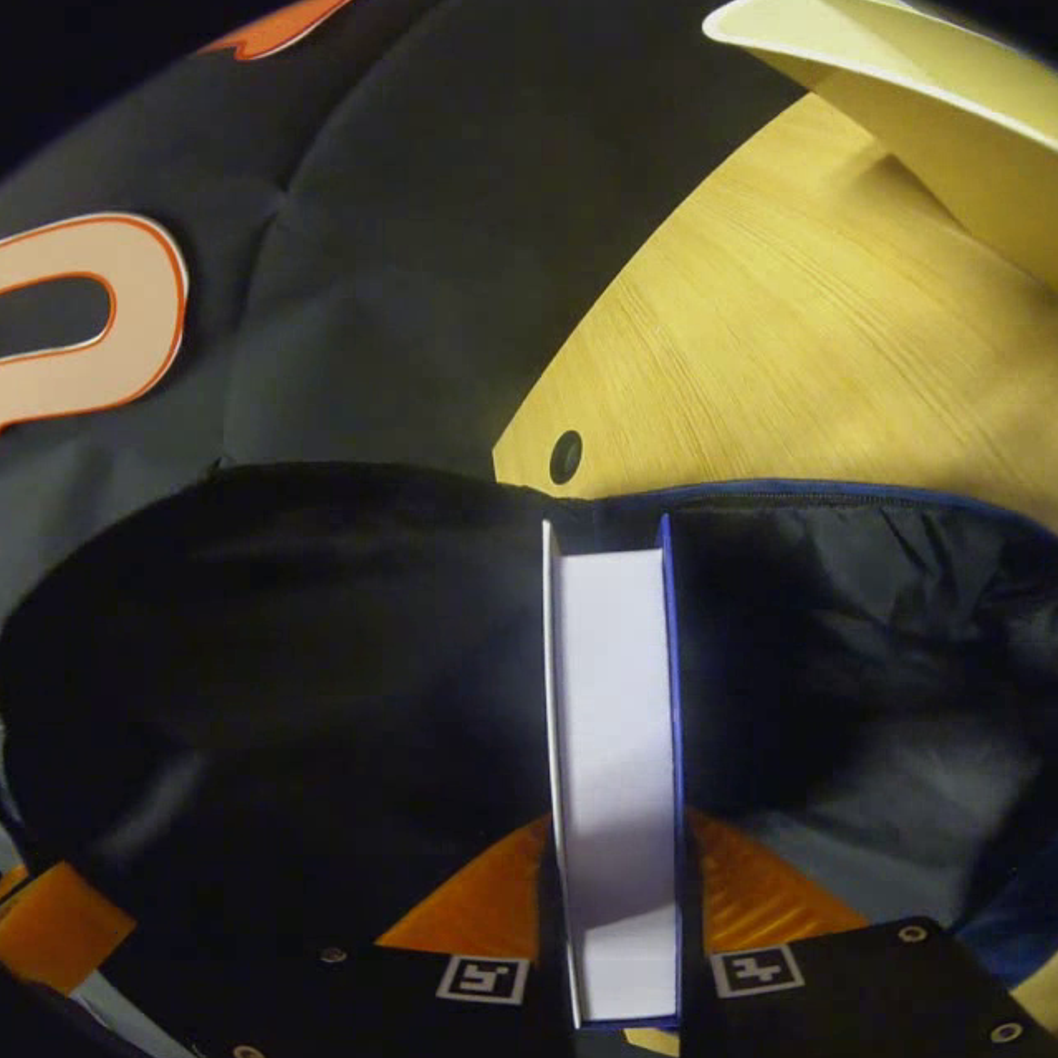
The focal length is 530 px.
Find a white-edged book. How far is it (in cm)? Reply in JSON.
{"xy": [615, 726], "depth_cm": 13.8}
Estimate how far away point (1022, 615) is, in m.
0.156
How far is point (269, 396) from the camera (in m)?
0.405
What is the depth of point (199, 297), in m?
0.267
